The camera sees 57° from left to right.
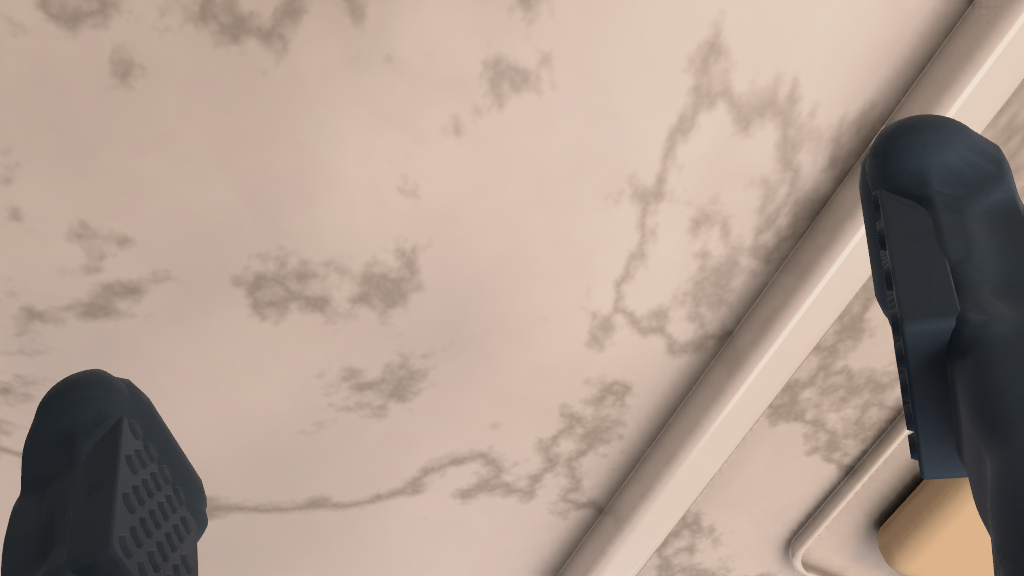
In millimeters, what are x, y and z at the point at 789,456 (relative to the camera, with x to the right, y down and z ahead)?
(100, 61, 342)

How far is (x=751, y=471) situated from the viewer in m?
0.34

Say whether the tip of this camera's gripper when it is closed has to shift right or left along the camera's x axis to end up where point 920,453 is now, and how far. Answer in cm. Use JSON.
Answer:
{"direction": "right", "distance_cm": 4.4}

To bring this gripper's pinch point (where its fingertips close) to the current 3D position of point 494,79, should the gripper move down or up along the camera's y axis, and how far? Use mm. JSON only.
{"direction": "up", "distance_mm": 65}

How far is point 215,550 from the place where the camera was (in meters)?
0.35

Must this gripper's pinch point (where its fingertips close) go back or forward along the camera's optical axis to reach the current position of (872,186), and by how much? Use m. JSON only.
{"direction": "back", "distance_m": 0.019}

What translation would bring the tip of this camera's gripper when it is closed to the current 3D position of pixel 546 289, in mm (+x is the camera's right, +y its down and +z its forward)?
(12, -6, 168)

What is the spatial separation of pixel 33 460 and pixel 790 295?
0.733ft

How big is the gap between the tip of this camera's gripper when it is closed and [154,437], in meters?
0.05

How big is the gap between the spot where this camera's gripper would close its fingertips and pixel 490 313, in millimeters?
171

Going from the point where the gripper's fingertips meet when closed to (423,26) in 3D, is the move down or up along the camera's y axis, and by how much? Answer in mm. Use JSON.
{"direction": "up", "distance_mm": 78}

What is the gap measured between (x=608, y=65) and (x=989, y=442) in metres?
0.20

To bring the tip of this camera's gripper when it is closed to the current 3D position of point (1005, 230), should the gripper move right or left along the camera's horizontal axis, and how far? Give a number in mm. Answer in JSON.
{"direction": "right", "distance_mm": 54}

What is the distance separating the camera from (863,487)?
0.35 metres

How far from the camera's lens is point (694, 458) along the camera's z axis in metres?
0.32

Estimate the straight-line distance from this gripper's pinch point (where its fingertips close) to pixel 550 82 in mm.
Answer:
149

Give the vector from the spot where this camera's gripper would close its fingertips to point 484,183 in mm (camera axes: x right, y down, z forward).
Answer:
(-7, -37, 149)

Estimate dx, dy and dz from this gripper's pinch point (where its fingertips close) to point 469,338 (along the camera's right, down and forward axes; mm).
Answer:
(-13, 11, 176)

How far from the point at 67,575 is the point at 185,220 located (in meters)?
0.20

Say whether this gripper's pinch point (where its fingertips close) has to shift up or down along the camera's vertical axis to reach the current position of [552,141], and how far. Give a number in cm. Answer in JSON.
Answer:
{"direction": "up", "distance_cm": 4.9}
